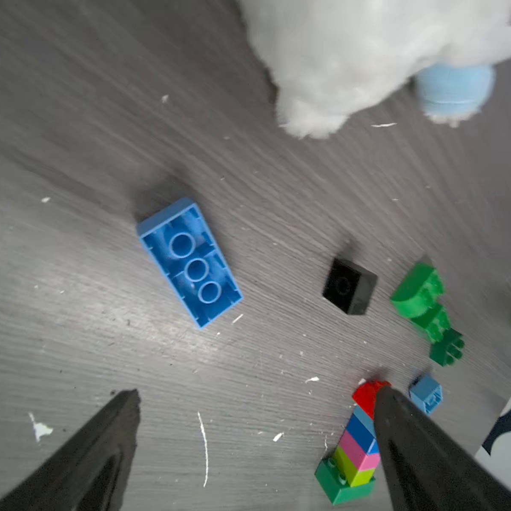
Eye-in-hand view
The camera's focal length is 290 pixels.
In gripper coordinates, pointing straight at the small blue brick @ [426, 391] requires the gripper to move down.
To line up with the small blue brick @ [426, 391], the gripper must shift right.
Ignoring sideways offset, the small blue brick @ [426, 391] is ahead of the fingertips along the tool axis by 17 centimeters.
